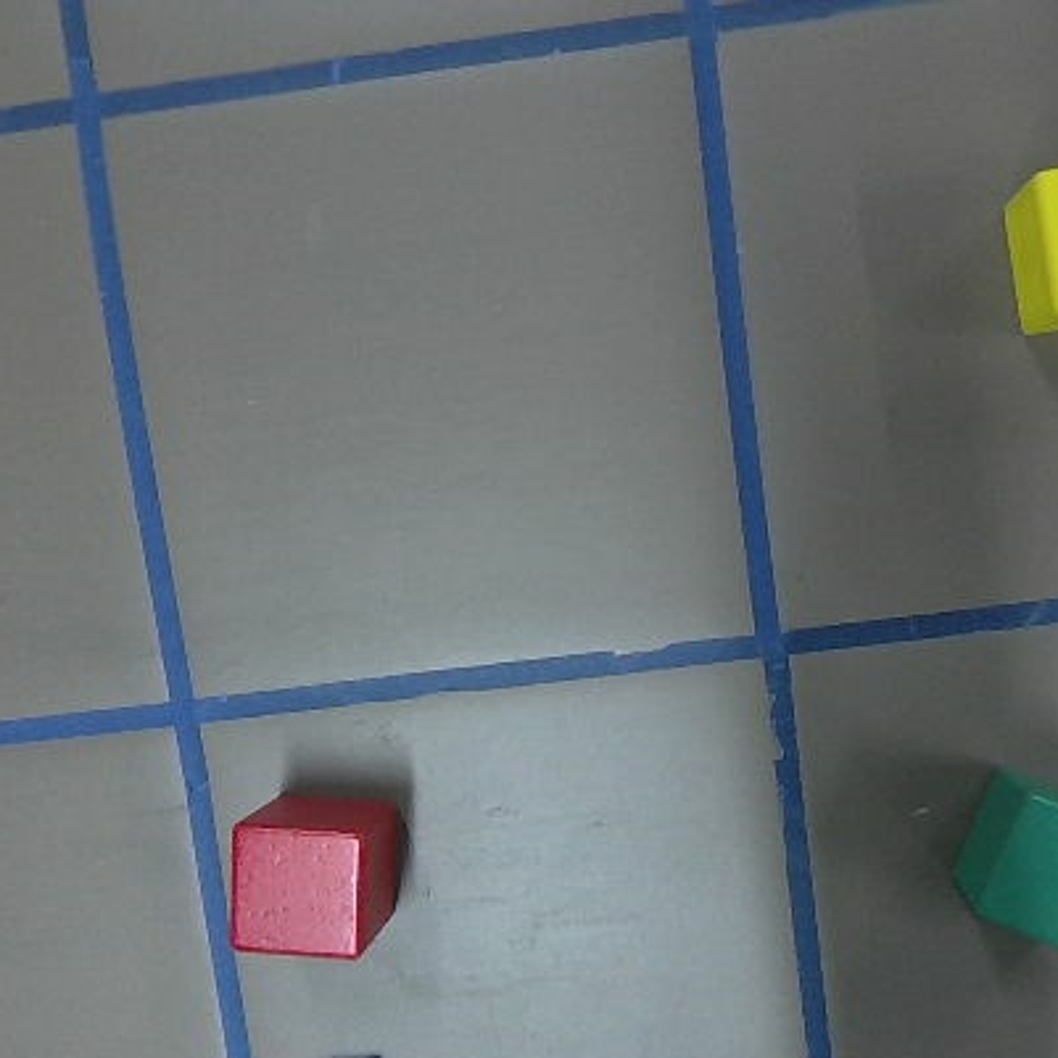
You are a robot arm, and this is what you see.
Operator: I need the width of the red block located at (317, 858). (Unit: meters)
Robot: ~0.064 m
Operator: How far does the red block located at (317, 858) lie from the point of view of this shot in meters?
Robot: ~0.453 m
